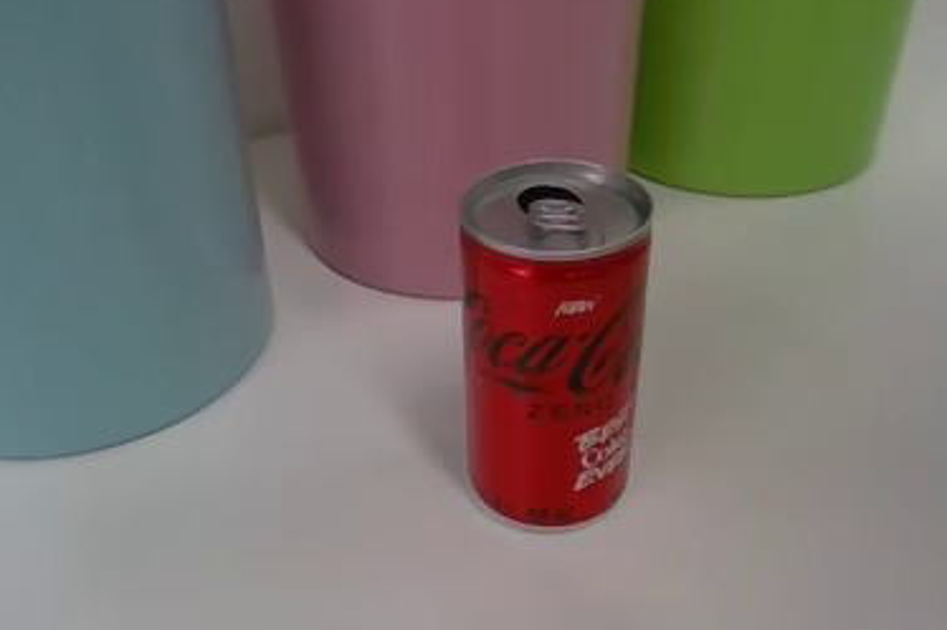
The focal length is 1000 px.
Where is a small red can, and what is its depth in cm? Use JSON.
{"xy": [553, 282], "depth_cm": 25.2}
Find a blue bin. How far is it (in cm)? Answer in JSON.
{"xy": [64, 198], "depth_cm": 28.8}
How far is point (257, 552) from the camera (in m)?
0.307
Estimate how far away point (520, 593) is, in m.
0.288
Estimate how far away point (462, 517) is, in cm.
31.5
